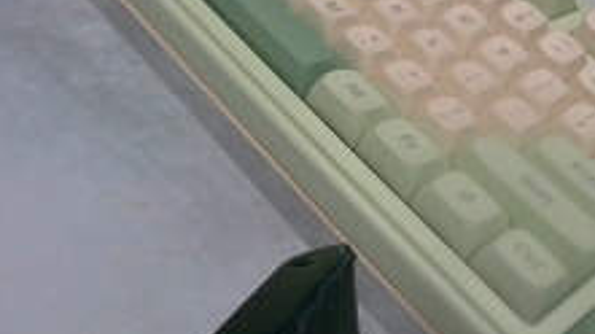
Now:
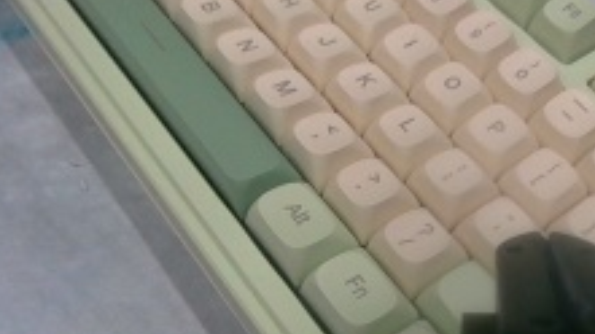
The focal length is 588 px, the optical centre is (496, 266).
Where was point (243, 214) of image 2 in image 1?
[306, 90]
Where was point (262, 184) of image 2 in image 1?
[323, 67]
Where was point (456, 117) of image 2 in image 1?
[470, 42]
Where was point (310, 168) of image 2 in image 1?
[359, 63]
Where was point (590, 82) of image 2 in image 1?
[570, 32]
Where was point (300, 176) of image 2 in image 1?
[349, 68]
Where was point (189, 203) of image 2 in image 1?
[257, 82]
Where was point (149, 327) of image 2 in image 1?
[211, 186]
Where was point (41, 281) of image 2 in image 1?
[112, 144]
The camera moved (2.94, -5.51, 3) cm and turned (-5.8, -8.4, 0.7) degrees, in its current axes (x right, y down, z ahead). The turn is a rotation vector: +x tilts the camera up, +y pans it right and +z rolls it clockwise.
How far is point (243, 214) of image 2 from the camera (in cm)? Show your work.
Same point in image 1: (306, 90)
Lens distortion: small
Without the rotation = (306, 90) rotated by (5.8, 8.4, -0.7) degrees = (390, 32)
Disparity in y = 32 - 214 = -182 px
Pixels from centre = 32 - 266 = -234 px
Depth = (focal length × move down - pixels from centre × move ahead) / disparity = (588 × (-5.51) - (-234) × 3) / (-182) = (-3239.88 - (-702)) / (-182) = -2537.88 / (-182) = 13.9 cm
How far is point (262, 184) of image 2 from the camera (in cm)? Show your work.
Same point in image 1: (323, 67)
Lens distortion: small
Without the rotation = (323, 67) rotated by (5.8, 8.4, -0.7) degrees = (406, 7)
Disparity in y = 7 - 184 = -177 px
Pixels from centre = 7 - 266 = -259 px
Depth = (focal length × move down - pixels from centre × move ahead) / disparity = (588 × (-5.51) - (-259) × 3) / (-177) = (-3239.88 - (-777)) / (-177) = -2462.88 / (-177) = 13.9 cm
